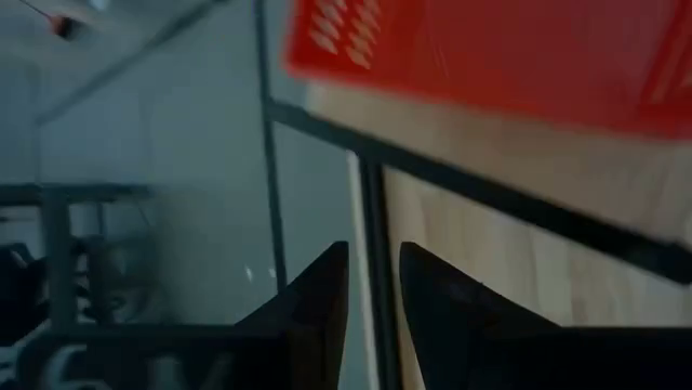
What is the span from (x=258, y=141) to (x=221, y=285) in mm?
798

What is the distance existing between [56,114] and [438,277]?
12.151 feet

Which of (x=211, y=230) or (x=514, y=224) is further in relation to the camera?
(x=211, y=230)

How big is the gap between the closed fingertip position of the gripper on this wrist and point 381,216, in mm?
248

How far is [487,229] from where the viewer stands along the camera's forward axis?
306 mm

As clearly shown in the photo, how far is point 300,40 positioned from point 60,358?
0.147 m

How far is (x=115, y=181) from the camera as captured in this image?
252.1cm

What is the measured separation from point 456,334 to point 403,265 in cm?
3.3

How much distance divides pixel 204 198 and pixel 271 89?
74.2 centimetres

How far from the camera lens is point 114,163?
8.304ft

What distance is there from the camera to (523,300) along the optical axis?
0.949ft

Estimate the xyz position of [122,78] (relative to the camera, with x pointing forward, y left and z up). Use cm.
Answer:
(248.2, 161.6, 85.5)

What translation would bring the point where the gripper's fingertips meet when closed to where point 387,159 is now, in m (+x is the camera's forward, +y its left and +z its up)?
(0.054, -0.008, 0.037)

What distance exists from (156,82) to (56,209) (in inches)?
38.61

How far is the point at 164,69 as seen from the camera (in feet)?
7.097

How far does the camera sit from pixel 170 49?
2127 mm

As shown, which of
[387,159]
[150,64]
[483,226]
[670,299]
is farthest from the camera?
[150,64]

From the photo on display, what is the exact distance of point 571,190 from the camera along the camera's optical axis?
0.269 meters

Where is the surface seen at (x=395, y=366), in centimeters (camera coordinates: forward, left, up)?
(35.1, -4.7, -17.0)

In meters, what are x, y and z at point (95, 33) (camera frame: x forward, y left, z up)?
(2.624, 1.916, 1.249)

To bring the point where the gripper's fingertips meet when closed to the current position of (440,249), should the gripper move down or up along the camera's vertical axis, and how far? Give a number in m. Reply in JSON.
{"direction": "down", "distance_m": 0.030}

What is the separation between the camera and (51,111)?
285.2 centimetres

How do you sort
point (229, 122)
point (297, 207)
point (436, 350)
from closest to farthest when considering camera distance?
point (436, 350) → point (297, 207) → point (229, 122)

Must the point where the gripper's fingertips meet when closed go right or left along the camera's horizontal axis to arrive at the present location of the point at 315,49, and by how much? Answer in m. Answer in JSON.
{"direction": "left", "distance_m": 0.025}

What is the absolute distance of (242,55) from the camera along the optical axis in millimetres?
1734

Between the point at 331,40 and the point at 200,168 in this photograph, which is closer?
the point at 331,40

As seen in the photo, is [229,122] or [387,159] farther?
[229,122]
